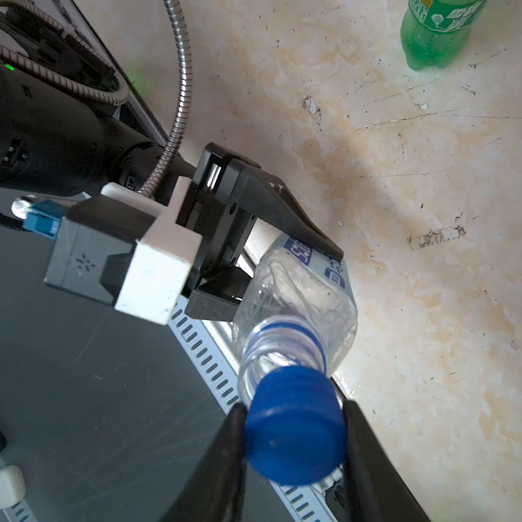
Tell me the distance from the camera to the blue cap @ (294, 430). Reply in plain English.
Measured from the camera, the blue cap @ (294, 430) is 7.6 cm away.
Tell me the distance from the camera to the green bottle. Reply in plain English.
Measured from the camera, the green bottle is 23.5 cm away.
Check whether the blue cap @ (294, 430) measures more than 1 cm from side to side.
yes
